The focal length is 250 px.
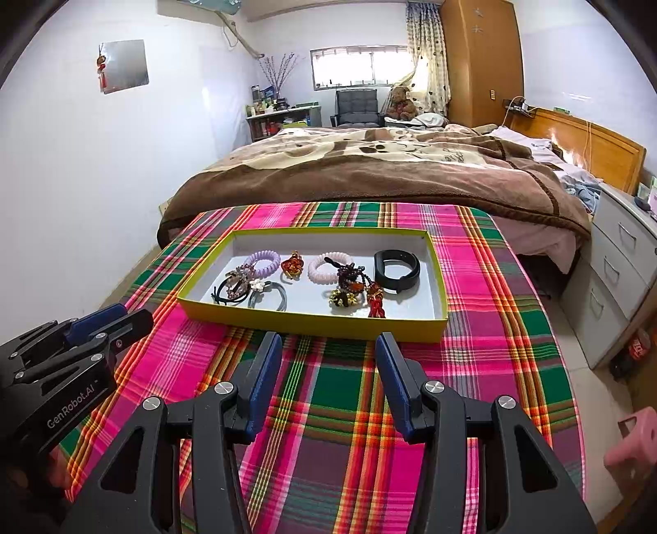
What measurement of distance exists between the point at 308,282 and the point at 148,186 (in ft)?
5.422

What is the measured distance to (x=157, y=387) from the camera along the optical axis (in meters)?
0.196

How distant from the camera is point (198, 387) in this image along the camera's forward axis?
19.9 cm

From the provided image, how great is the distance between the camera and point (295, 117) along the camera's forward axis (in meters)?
2.387

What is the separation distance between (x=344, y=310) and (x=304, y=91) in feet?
10.117

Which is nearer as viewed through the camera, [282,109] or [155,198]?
[155,198]

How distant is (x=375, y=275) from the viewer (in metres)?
0.273

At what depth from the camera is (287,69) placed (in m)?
2.220

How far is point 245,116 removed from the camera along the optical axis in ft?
7.497

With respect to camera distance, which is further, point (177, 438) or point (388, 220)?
point (388, 220)

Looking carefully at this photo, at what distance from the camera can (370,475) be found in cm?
13.2

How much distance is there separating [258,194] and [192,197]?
0.280 m

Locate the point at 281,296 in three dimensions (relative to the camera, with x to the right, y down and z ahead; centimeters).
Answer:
(-5.1, 2.4, 28.2)

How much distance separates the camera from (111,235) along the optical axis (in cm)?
107.0

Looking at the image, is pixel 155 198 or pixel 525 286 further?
pixel 155 198

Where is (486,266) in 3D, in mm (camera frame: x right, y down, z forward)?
(211, -12, 285)

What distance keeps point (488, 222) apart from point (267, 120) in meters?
2.795
